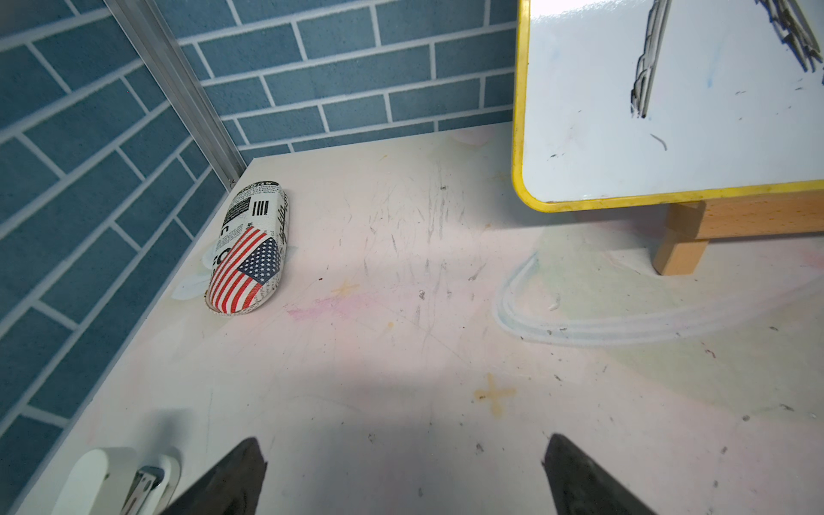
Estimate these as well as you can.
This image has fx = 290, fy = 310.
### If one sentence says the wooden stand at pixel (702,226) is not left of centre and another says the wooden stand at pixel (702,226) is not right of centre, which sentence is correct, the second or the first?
the first

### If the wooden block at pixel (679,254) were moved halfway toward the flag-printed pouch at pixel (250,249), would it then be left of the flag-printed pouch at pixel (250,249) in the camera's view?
no

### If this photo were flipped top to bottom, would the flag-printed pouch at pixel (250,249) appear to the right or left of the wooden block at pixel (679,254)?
left

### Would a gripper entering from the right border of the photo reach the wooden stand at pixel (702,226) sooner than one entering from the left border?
yes

